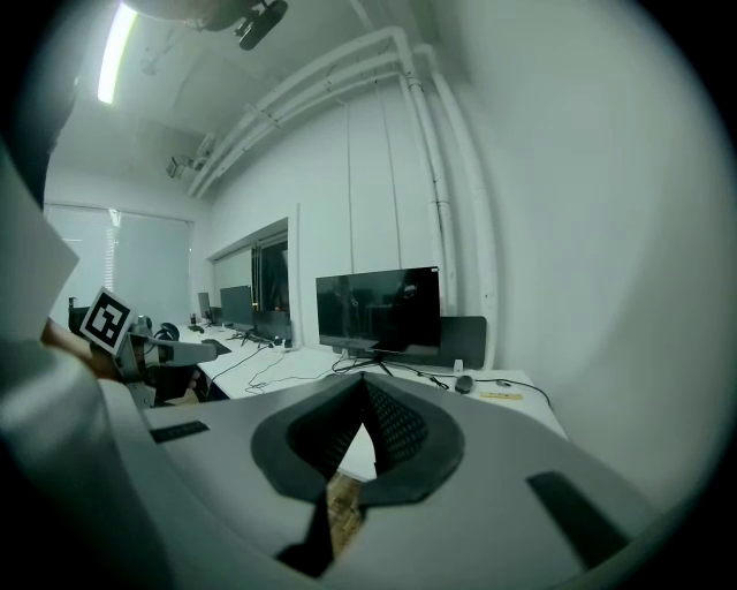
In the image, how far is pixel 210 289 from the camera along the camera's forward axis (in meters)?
2.320

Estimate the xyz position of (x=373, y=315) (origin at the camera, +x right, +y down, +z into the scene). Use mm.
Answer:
(30, 109, 767)

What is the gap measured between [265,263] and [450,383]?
206.2 cm

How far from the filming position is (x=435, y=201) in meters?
0.772

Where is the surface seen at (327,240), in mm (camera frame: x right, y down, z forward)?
(-271, -348, 1159)

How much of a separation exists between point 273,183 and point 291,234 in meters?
0.709

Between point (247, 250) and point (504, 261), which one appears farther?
point (247, 250)

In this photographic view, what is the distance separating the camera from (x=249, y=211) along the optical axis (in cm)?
163.1

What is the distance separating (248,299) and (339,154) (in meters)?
1.280

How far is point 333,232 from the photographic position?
1.139 m

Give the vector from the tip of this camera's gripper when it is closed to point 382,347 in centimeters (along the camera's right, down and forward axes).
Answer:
(7.8, 20.0, 64.5)

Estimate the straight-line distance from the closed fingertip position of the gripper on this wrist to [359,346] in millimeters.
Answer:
733

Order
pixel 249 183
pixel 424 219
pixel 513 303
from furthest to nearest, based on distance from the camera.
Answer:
pixel 249 183 > pixel 424 219 > pixel 513 303

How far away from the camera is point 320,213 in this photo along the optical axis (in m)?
1.183

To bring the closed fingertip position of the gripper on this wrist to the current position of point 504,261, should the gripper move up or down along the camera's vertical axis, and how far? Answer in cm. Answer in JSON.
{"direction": "up", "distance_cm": 19.3}

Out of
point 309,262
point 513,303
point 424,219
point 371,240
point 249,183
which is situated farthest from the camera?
point 249,183

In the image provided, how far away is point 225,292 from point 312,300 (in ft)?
3.069

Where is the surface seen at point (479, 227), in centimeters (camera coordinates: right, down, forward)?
(52.4, -29.4, 70.1)

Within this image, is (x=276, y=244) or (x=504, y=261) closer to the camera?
(x=504, y=261)

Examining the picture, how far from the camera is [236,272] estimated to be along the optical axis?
2001 mm

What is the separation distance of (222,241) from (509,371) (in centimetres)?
312.2

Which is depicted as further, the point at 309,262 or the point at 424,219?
the point at 309,262

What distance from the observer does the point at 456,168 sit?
0.767m

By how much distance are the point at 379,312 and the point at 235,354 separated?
1043mm

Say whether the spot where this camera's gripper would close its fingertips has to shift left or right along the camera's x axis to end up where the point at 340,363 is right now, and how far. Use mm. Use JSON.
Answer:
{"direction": "left", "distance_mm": 138}

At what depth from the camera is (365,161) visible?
1.020 m

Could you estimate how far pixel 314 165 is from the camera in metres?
1.210
